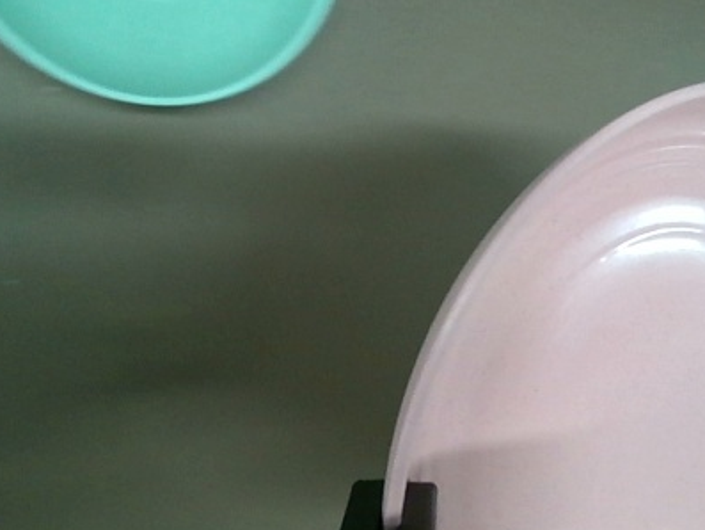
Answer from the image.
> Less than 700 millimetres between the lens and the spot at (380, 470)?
yes
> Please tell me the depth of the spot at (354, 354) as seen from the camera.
371 millimetres
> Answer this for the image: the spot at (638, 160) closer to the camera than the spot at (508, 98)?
yes
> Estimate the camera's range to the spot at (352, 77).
332 millimetres
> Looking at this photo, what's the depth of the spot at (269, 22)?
281 millimetres
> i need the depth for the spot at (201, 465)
364 millimetres
